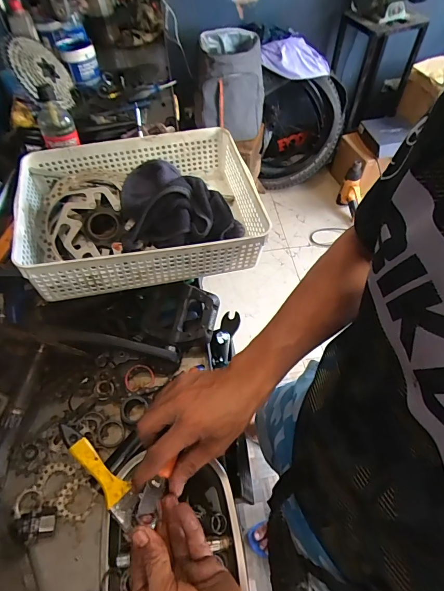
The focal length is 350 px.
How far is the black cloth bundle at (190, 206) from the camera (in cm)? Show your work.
Edges: (123, 223), (241, 223)
True size ≈ 17.1 cm
Size in the image = 241 − 123 = 118 px
Distance = focal length × true size ÷ size in the image = 350 × 17.1 ÷ 118 = 50.7 cm
